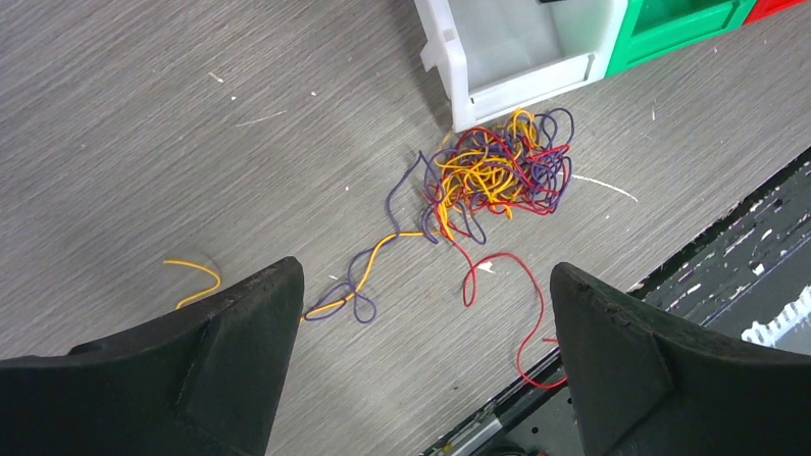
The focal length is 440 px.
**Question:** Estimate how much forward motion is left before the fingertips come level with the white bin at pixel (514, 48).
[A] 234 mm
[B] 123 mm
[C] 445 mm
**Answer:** [A] 234 mm

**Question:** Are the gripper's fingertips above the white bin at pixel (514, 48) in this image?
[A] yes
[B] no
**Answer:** [B] no

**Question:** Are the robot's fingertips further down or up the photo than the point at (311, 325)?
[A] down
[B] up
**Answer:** [B] up

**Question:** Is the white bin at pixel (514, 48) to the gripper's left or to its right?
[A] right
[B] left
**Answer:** [A] right

